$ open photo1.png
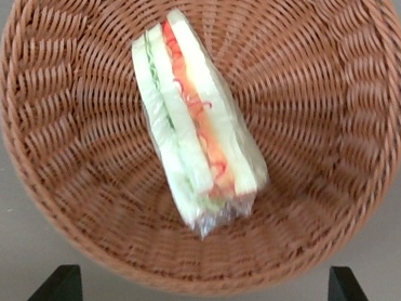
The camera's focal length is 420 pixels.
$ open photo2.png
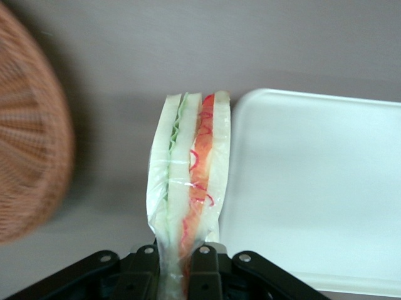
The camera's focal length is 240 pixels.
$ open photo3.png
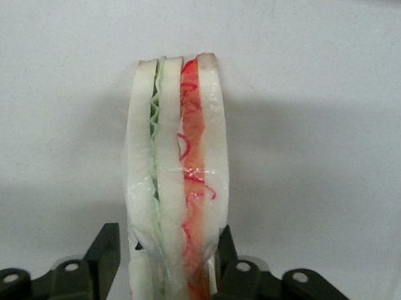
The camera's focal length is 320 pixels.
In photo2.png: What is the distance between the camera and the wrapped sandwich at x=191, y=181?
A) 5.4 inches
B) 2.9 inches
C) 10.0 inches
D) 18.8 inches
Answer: A
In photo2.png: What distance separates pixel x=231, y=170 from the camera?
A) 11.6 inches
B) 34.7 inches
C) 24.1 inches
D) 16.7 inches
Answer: A
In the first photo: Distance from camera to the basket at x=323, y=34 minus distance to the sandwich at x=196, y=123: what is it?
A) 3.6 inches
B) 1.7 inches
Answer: B
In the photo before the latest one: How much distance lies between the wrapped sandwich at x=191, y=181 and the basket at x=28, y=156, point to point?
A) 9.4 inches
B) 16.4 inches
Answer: A
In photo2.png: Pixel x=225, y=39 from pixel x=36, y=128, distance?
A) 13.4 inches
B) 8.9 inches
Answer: B
